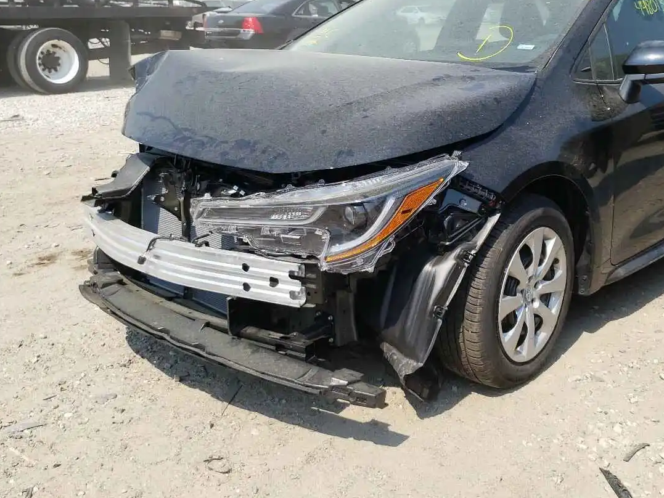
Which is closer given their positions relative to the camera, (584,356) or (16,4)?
(584,356)

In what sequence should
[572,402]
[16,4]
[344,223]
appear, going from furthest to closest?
1. [16,4]
2. [572,402]
3. [344,223]

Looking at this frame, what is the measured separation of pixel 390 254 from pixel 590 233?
1107mm

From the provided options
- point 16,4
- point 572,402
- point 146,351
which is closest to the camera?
point 572,402

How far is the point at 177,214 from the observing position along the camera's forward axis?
123 inches

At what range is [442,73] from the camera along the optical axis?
3003 mm

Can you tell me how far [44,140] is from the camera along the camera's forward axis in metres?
8.21

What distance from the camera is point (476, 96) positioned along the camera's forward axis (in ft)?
9.20

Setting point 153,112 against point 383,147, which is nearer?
point 383,147

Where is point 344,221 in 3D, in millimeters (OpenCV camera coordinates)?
(43, -90, 2504)

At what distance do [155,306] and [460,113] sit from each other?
141 cm

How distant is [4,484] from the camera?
9.02 feet

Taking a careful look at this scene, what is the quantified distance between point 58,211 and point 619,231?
3994 millimetres

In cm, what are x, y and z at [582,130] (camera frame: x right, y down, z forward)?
(102, -48, 306)

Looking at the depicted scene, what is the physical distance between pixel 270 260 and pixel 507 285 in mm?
964

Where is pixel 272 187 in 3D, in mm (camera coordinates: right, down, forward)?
(-210, -219, 2753)

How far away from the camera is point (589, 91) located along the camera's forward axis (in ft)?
10.3

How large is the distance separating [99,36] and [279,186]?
10.9 m

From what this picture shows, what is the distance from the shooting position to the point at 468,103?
2758 mm

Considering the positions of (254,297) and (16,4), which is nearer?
(254,297)

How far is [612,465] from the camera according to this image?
2.65 meters

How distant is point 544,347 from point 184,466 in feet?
4.89

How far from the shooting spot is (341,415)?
303cm
